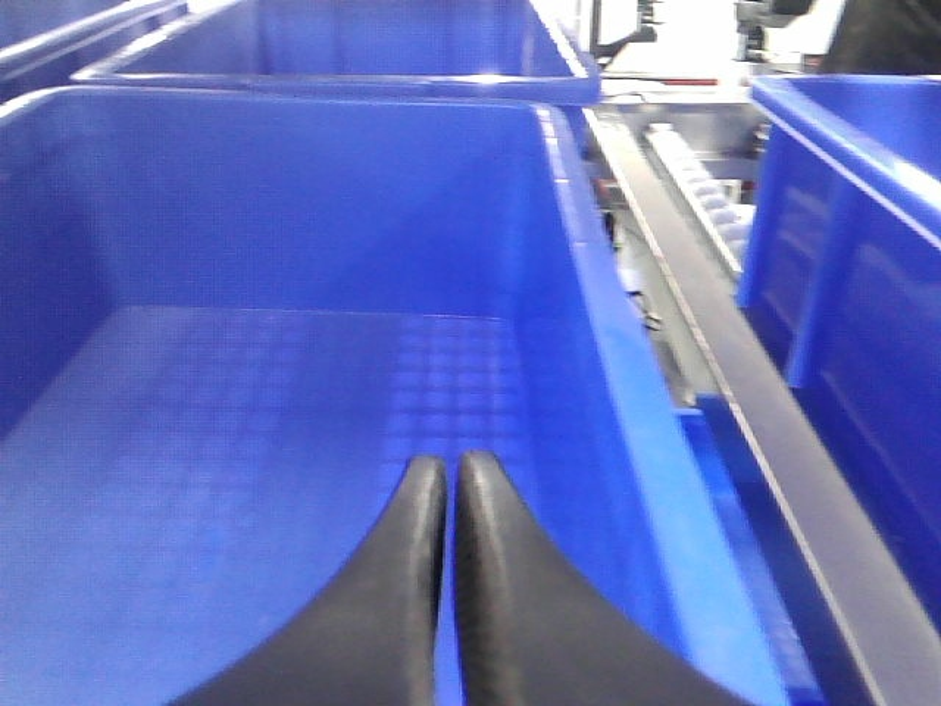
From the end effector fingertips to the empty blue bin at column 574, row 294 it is 17.9 centimetres.
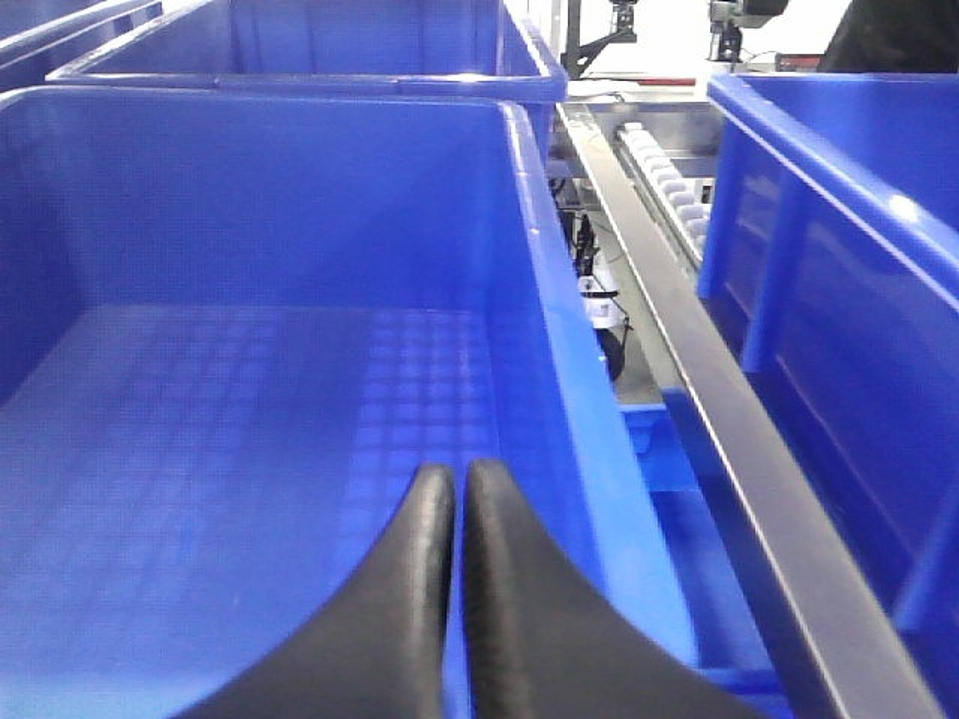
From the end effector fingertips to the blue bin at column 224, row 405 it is 37.1 centimetres.
